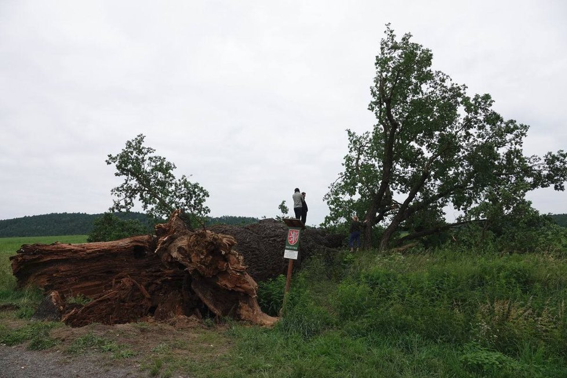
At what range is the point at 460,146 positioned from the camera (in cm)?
1535

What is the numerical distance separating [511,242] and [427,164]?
3924 mm

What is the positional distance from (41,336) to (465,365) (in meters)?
6.61

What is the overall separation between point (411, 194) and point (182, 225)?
9.73m

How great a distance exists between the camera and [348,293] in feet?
25.9

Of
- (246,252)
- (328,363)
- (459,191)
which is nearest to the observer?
(328,363)

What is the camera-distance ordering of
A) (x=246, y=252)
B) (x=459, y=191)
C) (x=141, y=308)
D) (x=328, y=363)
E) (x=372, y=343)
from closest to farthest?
(x=328, y=363) < (x=372, y=343) < (x=141, y=308) < (x=246, y=252) < (x=459, y=191)

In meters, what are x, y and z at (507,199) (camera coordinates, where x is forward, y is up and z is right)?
(13.17, -0.34, 7.52)

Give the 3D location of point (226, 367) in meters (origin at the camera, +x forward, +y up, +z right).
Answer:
(5.45, -2.47, -0.78)

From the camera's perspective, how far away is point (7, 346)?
6.36 m

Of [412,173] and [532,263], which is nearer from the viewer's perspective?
[532,263]

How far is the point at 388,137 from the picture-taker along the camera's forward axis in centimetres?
1555

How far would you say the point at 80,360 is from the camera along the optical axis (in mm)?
5617

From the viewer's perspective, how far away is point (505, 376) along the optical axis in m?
5.06

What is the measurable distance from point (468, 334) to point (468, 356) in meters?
0.98

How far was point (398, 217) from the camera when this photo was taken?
15406mm

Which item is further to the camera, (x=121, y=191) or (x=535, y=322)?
(x=121, y=191)

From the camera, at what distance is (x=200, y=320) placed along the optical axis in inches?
312

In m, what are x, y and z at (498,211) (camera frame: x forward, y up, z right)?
(13.34, -0.78, 7.30)

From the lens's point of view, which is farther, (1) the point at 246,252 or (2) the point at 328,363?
(1) the point at 246,252

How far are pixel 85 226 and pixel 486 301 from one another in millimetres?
69154

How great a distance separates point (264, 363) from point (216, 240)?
3106mm

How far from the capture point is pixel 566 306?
6.70 meters
